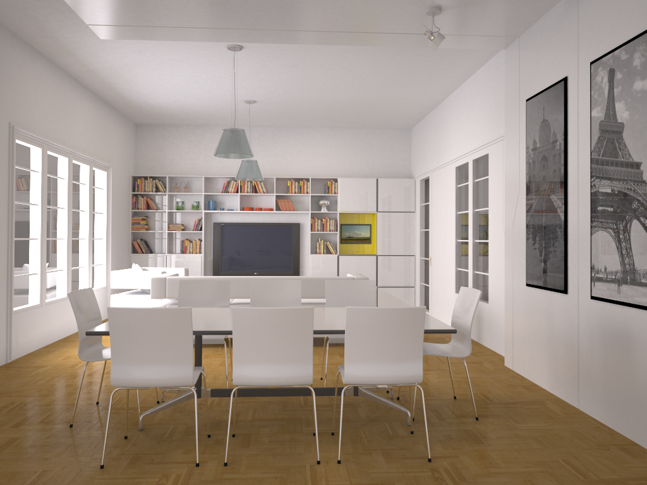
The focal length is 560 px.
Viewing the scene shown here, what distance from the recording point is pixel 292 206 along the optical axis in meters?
10.7

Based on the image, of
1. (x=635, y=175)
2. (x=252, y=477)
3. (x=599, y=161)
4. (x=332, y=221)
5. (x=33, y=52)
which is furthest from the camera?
(x=332, y=221)

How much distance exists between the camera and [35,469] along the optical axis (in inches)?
125

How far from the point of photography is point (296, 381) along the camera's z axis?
3.29 meters

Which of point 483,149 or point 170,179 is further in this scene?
point 170,179

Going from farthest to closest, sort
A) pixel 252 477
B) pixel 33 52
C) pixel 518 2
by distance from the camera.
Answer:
pixel 33 52
pixel 518 2
pixel 252 477

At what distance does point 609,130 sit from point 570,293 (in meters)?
1.34

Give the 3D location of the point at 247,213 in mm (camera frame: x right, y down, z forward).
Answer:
(-1471, -341, 10825)

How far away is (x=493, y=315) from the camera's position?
21.8 ft

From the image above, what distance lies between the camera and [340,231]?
10933 millimetres

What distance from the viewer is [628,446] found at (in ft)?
11.7

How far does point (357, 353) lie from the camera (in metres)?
3.32

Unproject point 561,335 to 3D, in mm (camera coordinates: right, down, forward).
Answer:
(1976, 871, 4652)

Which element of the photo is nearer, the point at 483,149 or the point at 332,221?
the point at 483,149

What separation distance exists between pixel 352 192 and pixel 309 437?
7.29 m

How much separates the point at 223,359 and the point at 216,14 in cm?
350

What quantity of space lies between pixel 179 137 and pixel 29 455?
26.8 ft

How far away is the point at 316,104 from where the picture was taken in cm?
911

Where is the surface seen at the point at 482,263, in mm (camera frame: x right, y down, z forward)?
(2031, 420, 7159)

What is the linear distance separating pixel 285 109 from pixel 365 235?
2.99 meters

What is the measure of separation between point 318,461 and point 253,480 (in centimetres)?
42

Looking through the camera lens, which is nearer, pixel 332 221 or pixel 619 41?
pixel 619 41

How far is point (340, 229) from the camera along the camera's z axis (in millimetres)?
10933
